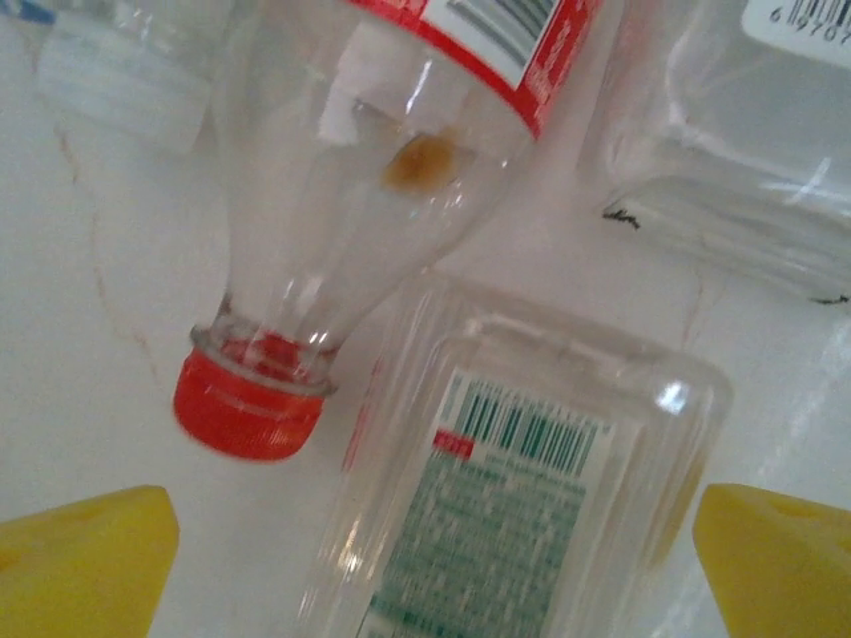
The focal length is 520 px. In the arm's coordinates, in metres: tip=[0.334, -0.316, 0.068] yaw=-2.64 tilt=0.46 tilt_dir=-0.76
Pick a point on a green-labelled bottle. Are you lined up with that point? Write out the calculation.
Green-labelled bottle: at (532, 505)
Spot straight below the gripper: (435, 512)
Error right in the image ≈ 0.017 m
Error up in the image ≈ 0.006 m
Image right, in the arm's axes = (cos(yaw), sin(yaw)) = (cos(-2.64), sin(-2.64)) = (-0.877, -0.481)
Image up, in the arm's axes = (-sin(yaw), cos(yaw)) = (0.481, -0.877)
Move = error right × image right + error up × image up = 0.017 × (-0.877, -0.481) + 0.006 × (0.481, -0.877) = (-0.012, -0.013) m
Target = tip + move = (0.334, -0.316) + (-0.012, -0.013) = (0.322, -0.329) m
Length of the move = √((-0.012)² + (-0.013)²) = 0.018 m
Lined up (within 0.02 m)? 0.018 < 0.02, so yes
